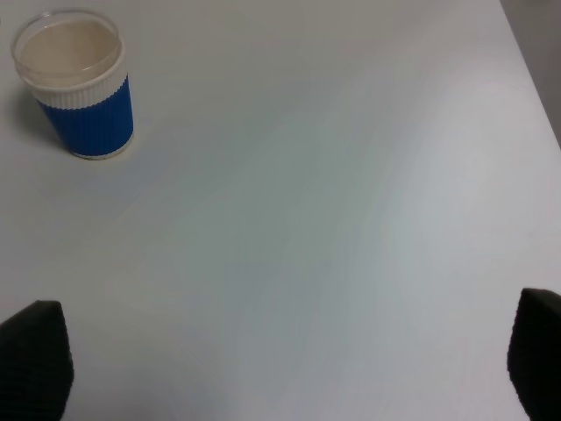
Distance of the surface at (334, 234) from the lens, in cm? Answer in JSON. -> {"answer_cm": 40.1}
Distance of the surface at (305, 263) from the lens, in cm? Answer in JSON. -> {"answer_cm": 38.5}
Distance of the surface at (173, 115) from the lens, in cm? Answer in JSON. -> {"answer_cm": 46.8}
Distance of the surface at (39, 330) from the lens, in cm? Answer in JSON. -> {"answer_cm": 10.4}
Distance of the surface at (369, 246) from the lens, in cm? Answer in JSON. -> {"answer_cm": 39.6}
Distance of the surface at (401, 295) from the lens, in cm? Answer in JSON. -> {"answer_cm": 37.3}
From the camera, how far is the surface at (48, 97), in cm? Answer in JSON. -> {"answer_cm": 36.9}
